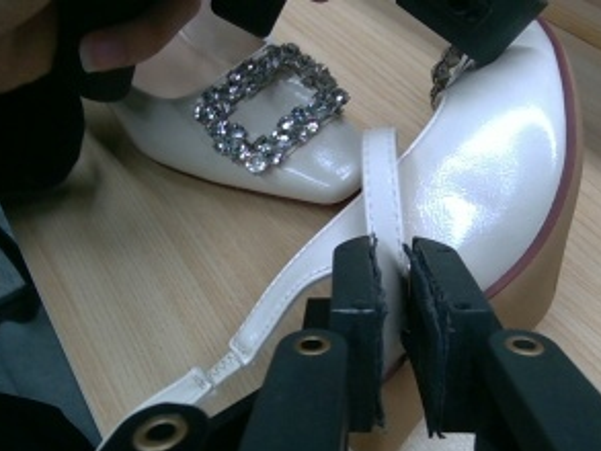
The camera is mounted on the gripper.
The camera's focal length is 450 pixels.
<question>Which half of the frame is the better place to drop a tool that must not touch the shoe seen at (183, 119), left or right?
Options: left | right</question>
<answer>right</answer>
<question>To back away from the shoe, should the gripper move toward the left or right side of the image?
Options: left | right</question>
<answer>right</answer>
